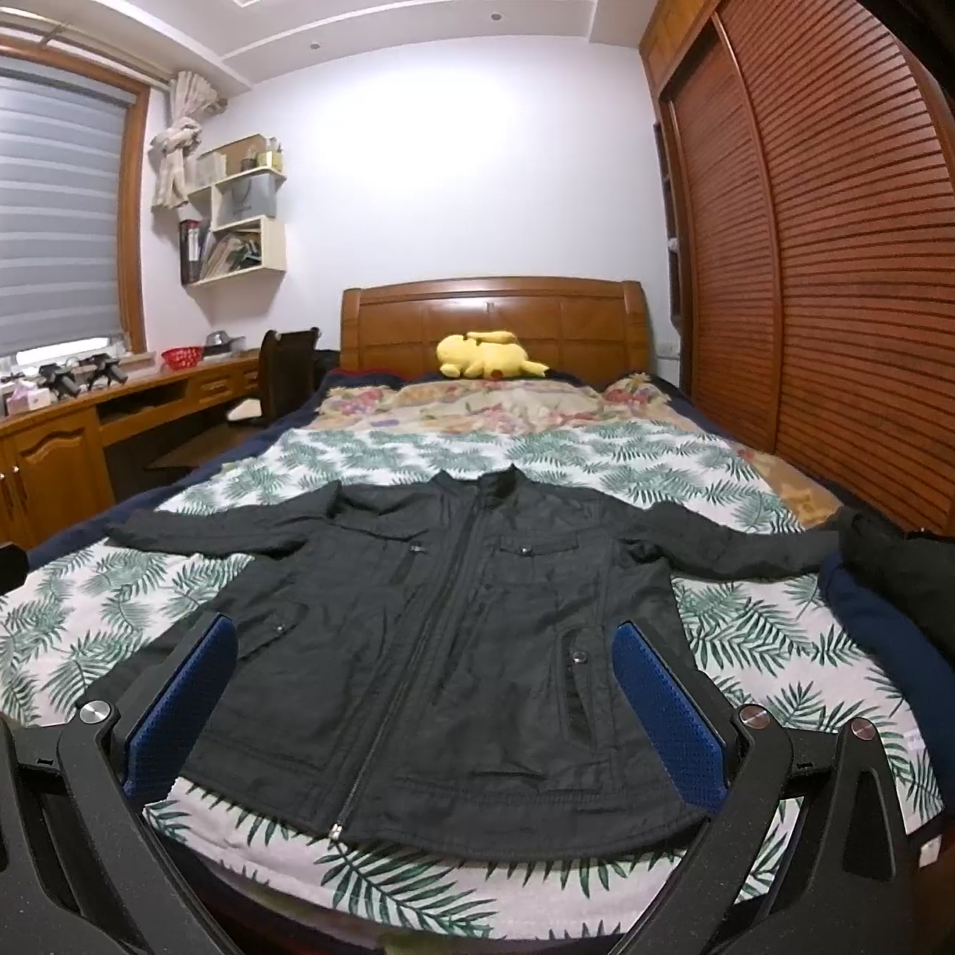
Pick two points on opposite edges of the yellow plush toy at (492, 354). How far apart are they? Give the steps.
Physical size ≈ 37.6 cm
Endpoints: (438, 357), (526, 353)
Size in the image = √((526 − 438)² + (357 − 353)²) = 88 px
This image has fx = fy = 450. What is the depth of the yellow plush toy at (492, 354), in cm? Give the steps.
Distance = focal length × physical size / size in the image = 450 × 37.6 / 88 = 192.3 cm
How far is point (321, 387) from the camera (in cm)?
187.5
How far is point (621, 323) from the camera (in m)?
1.851
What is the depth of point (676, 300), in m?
1.744
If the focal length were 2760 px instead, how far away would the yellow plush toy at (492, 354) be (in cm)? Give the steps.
Distance = focal length × physical size / size in the image = 2760 × 37.6 / 88 = 1179.3 cm
